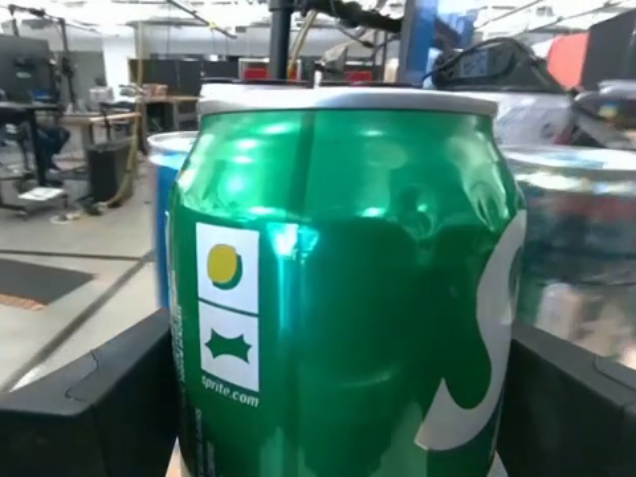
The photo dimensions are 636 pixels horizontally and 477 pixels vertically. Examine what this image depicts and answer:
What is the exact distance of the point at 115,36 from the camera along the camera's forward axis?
4568 mm

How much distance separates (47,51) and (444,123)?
4448 millimetres

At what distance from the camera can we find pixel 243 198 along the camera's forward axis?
0.060 m

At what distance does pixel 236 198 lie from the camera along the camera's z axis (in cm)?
6.1

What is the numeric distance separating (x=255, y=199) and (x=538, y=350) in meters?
0.057

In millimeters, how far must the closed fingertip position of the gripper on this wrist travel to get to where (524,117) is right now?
166

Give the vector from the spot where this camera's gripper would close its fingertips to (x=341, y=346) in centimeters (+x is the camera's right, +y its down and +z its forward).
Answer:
(0.1, -0.5, -5.0)

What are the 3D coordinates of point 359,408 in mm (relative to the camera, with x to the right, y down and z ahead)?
(6, 25, 62)

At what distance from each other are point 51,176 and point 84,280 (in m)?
2.128

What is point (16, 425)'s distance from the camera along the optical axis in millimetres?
42

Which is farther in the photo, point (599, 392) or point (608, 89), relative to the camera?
point (608, 89)

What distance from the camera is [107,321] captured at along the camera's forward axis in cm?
206.6

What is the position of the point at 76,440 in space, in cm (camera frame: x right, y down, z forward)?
(-3.1, 2.6, 5.2)

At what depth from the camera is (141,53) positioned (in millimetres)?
4675

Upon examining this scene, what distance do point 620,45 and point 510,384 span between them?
3878 mm

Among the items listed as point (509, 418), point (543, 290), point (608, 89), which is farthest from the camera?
point (608, 89)

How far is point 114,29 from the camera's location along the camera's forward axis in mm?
4542

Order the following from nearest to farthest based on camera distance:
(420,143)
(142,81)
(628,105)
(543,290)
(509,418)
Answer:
(420,143) < (509,418) < (543,290) < (628,105) < (142,81)

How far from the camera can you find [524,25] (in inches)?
173.04

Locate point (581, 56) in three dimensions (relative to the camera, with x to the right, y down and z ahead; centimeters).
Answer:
(209.1, -145.5, 356.2)

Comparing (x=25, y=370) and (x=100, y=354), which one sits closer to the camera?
(x=100, y=354)

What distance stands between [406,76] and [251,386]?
2.747 feet

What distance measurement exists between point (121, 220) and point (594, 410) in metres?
3.866

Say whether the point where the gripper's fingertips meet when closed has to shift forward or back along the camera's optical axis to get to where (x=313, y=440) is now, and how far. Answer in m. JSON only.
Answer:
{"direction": "back", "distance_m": 0.046}

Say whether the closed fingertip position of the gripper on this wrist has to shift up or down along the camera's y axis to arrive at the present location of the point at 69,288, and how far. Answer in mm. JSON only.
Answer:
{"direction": "down", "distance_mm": 265}

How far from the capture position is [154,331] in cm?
8.2

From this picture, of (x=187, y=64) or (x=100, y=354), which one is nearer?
(x=100, y=354)
